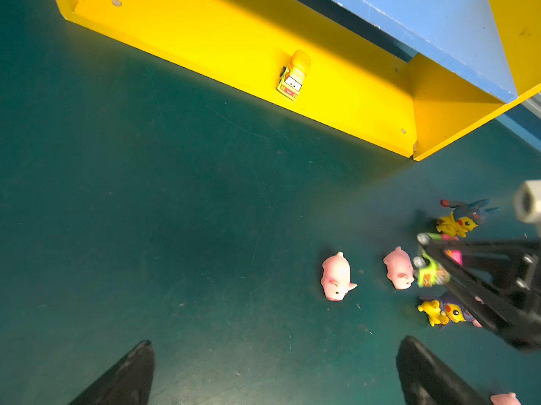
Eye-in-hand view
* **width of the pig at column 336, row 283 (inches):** 1.3
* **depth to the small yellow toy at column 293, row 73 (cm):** 29.8
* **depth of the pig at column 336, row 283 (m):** 0.259
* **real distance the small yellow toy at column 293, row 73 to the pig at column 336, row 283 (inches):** 9.3
